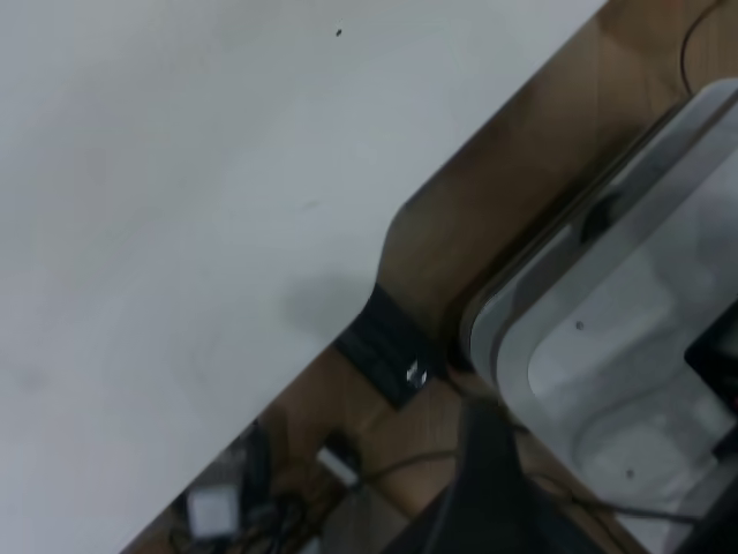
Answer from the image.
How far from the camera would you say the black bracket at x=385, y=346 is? 113.8 cm.
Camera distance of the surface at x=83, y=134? 37.4 cm.
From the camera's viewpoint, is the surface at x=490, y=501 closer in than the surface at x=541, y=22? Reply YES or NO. YES.
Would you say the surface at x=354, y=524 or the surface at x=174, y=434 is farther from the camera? The surface at x=354, y=524.
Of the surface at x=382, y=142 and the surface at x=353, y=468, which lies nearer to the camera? The surface at x=382, y=142.
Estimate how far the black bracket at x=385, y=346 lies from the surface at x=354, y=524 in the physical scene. 31.7 cm.
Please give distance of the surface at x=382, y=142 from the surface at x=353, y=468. 89.7 cm.
